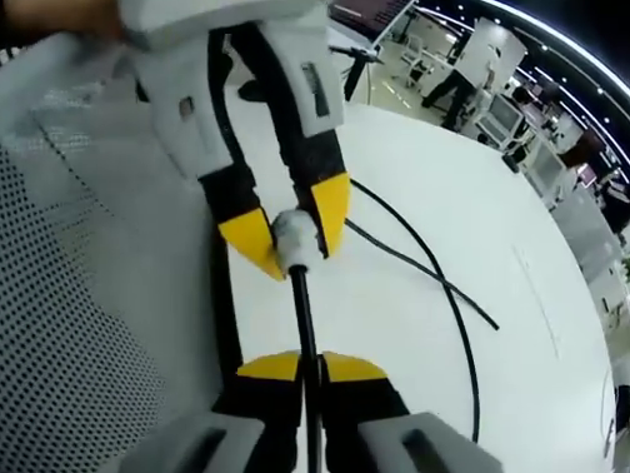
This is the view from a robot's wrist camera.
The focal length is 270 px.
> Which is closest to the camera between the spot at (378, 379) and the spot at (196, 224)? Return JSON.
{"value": "spot at (378, 379)"}
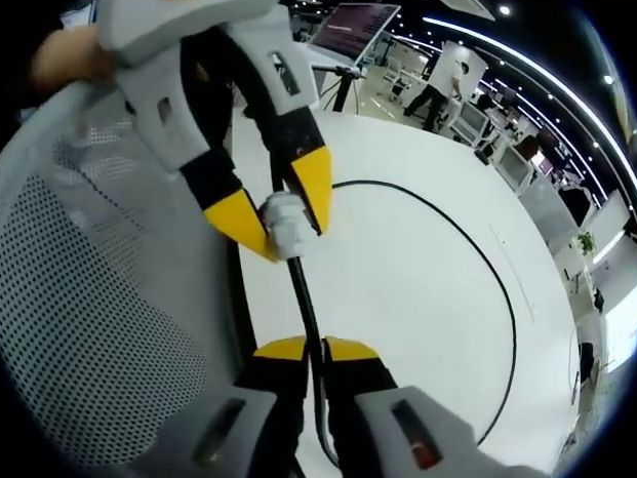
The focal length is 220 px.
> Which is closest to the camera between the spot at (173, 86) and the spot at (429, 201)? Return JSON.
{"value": "spot at (173, 86)"}
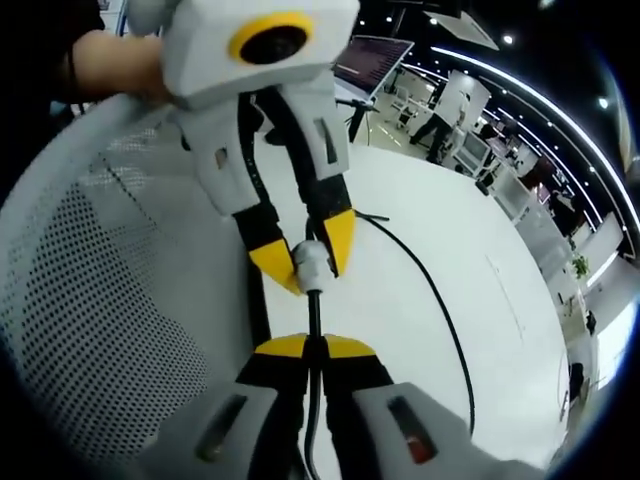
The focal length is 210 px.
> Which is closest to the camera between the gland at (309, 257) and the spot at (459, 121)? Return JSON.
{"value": "gland at (309, 257)"}
